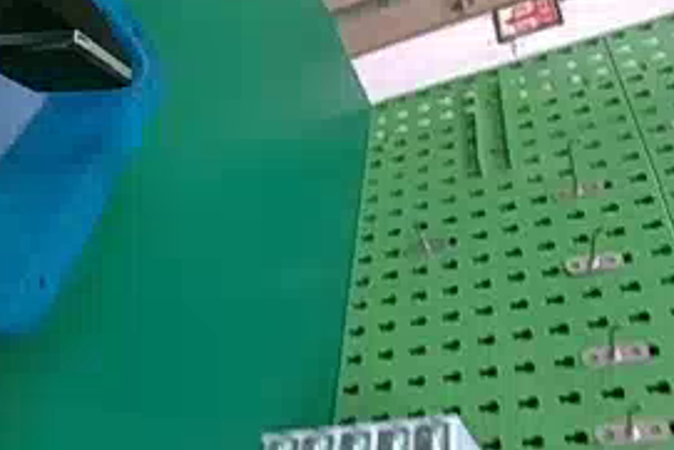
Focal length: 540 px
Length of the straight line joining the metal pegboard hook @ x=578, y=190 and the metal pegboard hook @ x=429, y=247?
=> Approximately 251 millimeters.
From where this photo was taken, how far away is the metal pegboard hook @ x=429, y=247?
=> Approximately 882 millimeters.
